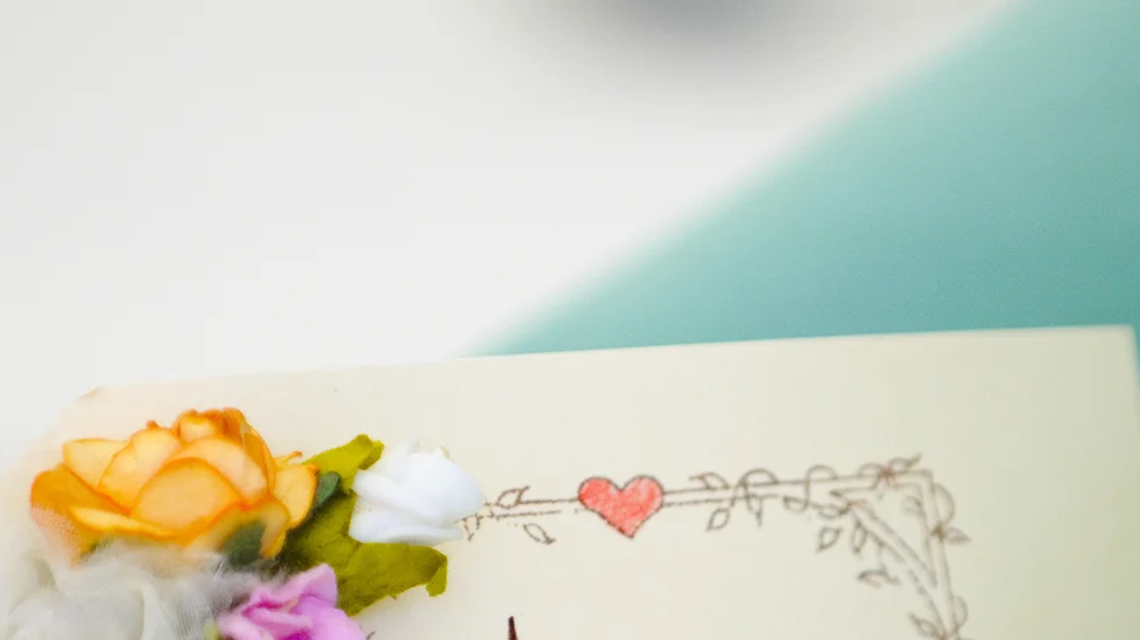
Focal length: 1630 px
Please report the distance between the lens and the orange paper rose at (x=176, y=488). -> 4.7 in
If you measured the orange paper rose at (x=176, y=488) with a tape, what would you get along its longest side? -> 0.8 in
